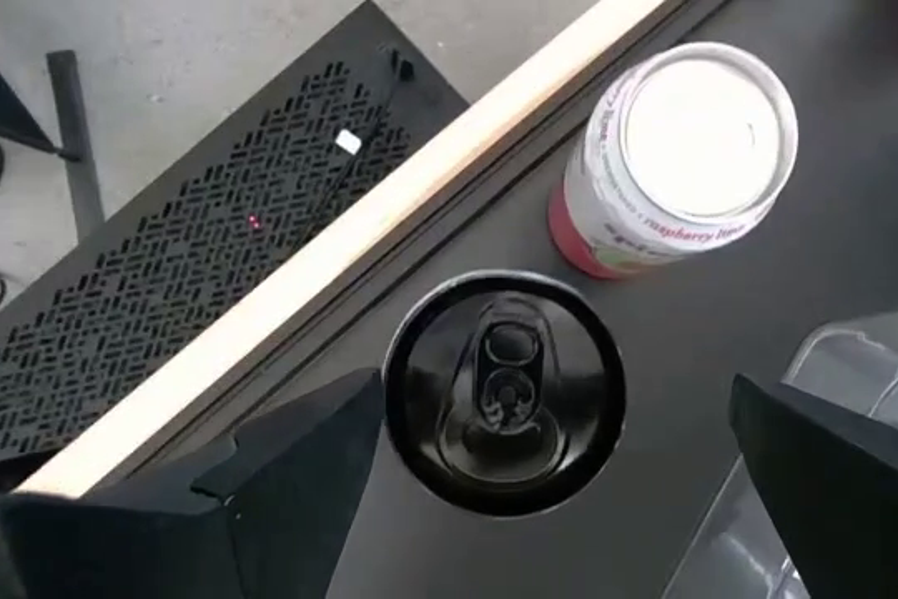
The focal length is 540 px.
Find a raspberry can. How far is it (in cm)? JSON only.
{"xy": [680, 163], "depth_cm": 15.9}
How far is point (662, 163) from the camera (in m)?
0.159
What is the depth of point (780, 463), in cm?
9.0
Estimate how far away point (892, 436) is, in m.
0.076
